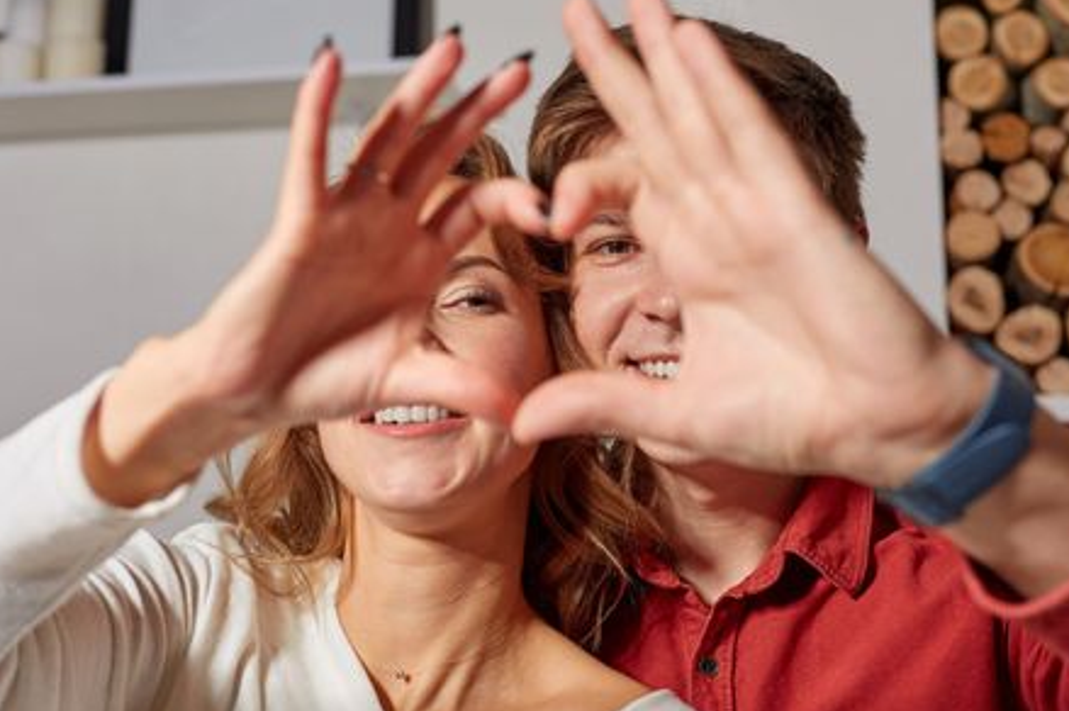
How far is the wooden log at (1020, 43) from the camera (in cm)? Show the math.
Edge pixels: (1020, 9), (1020, 69)
True size: about 9.8 cm
Size in pixels = 69 - 9 = 60 px
Focal length: about 1490 px
Distance from the camera = focal length * true size / size in pixels = 1490 * 9.8 / 60 = 243.4 cm
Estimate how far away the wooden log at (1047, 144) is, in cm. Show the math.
Edge pixels: (1050, 125), (1050, 168)
True size: about 7.0 cm
Size in pixels = 168 - 125 = 43 px
Distance from the camera = focal length * true size / size in pixels = 1490 * 7.0 / 43 = 242.6 cm
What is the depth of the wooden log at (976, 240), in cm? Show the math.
Edge pixels: (945, 236), (1002, 236)
True size: about 9.0 cm
Size in pixels = 1002 - 945 = 57 px
Distance from the camera = focal length * true size / size in pixels = 1490 * 9.0 / 57 = 235.3 cm
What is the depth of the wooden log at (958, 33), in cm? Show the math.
Edge pixels: (958, 5), (958, 61)
True size: about 9.1 cm
Size in pixels = 61 - 5 = 56 px
Distance from the camera = focal length * true size / size in pixels = 1490 * 9.1 / 56 = 242.1 cm
